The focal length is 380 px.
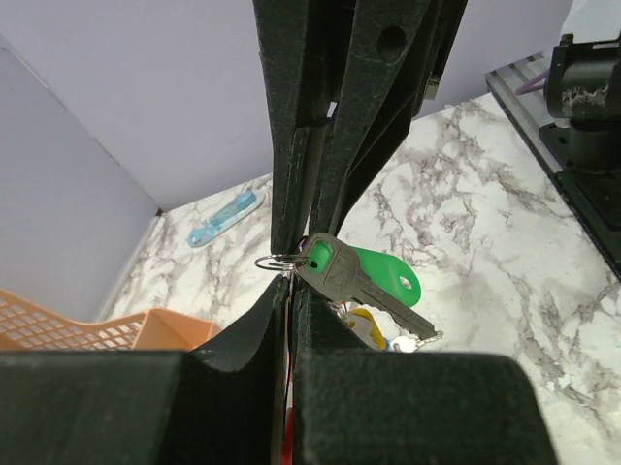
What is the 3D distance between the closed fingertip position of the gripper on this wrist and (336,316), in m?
0.051

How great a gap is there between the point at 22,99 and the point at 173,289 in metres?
0.433

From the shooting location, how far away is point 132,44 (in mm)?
653

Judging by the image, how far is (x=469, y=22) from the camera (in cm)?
60.7

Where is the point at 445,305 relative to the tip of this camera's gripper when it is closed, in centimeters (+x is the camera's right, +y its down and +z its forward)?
(14.3, 5.1, 24.1)

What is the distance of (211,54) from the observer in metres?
0.658

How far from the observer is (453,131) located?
1.961 feet

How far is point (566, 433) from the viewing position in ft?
0.903

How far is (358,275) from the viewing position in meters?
0.130

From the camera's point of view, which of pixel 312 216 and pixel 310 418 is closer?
pixel 310 418

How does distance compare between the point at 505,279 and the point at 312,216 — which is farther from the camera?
the point at 505,279

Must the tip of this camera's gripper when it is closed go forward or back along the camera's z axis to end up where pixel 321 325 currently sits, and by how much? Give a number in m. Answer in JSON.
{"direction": "back", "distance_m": 0.056}

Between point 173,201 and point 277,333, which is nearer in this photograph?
point 277,333

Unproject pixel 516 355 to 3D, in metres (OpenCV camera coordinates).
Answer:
(0.176, 0.102, 0.327)

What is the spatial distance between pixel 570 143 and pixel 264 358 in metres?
0.474

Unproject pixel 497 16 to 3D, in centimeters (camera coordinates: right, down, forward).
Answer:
(29.1, -35.1, 59.8)

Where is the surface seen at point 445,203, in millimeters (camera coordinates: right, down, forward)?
(171, -44, 492)

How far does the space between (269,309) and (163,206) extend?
877 mm

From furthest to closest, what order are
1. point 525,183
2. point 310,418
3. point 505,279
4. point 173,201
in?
point 173,201, point 525,183, point 505,279, point 310,418

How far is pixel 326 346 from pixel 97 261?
2.487 ft

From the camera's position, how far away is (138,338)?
42.6 cm

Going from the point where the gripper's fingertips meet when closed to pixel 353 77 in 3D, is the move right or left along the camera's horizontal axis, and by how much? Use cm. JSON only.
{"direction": "right", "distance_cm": 1.8}

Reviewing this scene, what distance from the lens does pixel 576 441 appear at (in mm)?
269

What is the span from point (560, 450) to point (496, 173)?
1.080ft

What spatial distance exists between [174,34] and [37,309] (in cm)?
47.9

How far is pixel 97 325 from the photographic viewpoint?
483mm

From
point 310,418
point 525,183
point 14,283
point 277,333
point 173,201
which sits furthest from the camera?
point 173,201
